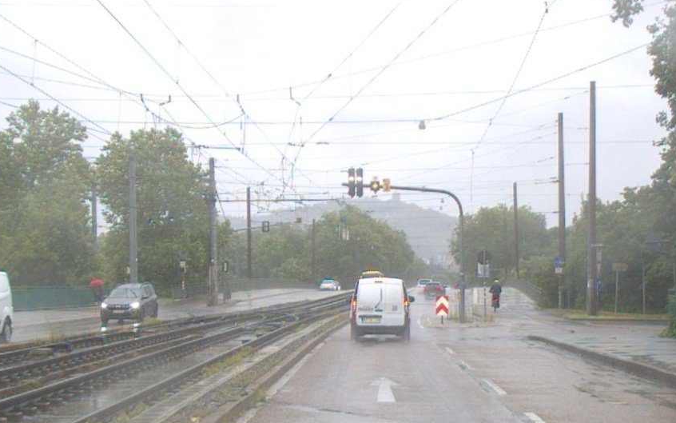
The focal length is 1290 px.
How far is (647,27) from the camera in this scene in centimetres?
4728

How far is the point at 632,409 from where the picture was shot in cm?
1630

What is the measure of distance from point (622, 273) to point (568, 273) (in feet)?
12.0

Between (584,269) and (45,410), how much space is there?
61683mm

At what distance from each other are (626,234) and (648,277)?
3282 mm

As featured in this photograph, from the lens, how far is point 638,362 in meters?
24.5

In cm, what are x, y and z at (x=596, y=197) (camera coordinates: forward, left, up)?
(7856, -1588, 85)

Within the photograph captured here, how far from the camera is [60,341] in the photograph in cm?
3482

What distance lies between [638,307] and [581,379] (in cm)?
5276

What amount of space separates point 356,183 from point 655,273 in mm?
22785

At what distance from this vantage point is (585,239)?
2915 inches

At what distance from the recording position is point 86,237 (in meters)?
79.6

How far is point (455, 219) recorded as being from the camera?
52.0 m

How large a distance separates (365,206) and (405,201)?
2404 millimetres

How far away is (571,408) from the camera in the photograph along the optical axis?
16516 mm

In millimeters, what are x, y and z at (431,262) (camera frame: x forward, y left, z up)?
(52091, -3789, -1971)

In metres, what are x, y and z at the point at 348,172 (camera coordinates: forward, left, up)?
(53.94, -0.47, 1.53)

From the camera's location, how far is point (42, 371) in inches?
956
